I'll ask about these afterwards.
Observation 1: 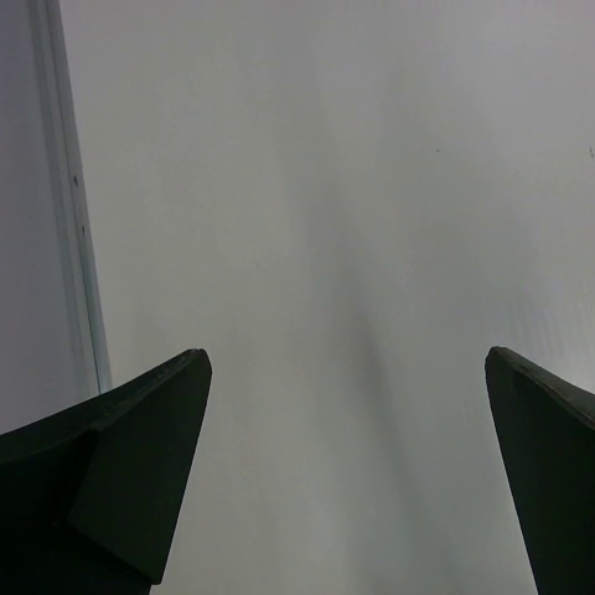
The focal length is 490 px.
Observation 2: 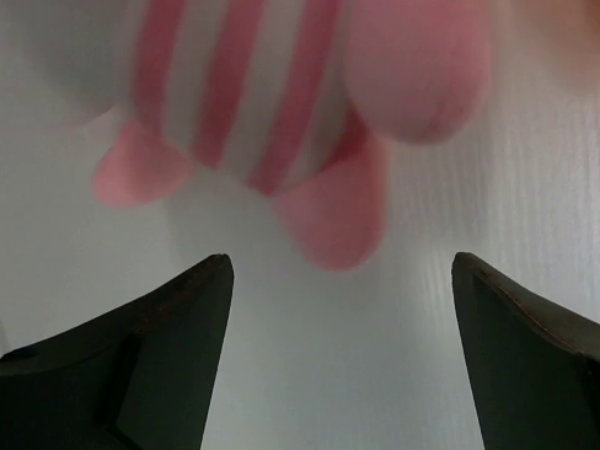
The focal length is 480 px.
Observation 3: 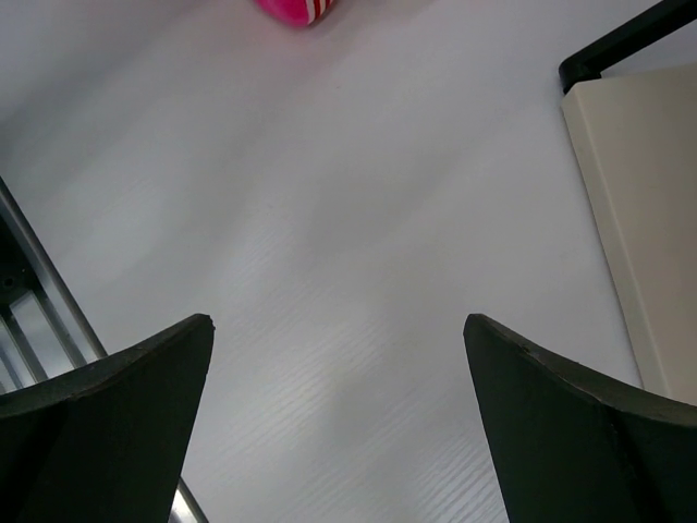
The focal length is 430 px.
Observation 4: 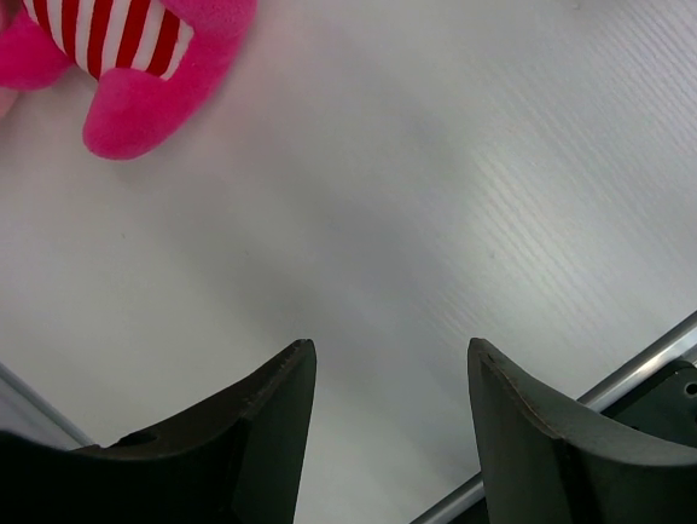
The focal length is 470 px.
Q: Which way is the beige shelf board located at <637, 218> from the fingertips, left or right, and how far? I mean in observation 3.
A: 19.3 cm right or so.
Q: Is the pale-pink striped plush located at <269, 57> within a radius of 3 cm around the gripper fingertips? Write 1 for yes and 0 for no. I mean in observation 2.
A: 0
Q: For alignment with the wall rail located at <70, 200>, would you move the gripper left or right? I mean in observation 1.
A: Left, judging by the image.
